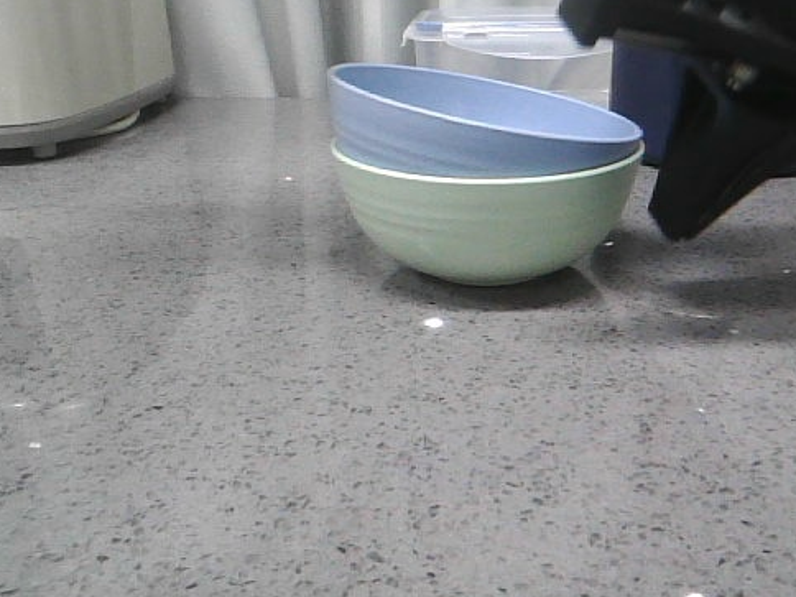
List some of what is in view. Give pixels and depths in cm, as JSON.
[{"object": "cream toaster", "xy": [66, 35], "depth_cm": 51.7}]
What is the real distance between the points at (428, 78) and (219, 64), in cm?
41.9
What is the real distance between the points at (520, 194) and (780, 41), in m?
0.098
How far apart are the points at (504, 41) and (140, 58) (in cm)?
27.8
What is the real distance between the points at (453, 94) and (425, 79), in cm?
1.6
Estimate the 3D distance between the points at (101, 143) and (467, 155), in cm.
42.1
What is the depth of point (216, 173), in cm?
76.7
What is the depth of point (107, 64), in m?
0.566
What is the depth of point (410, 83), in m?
0.390
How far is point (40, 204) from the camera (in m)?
0.523
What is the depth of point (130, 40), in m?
0.599
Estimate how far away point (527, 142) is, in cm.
28.4
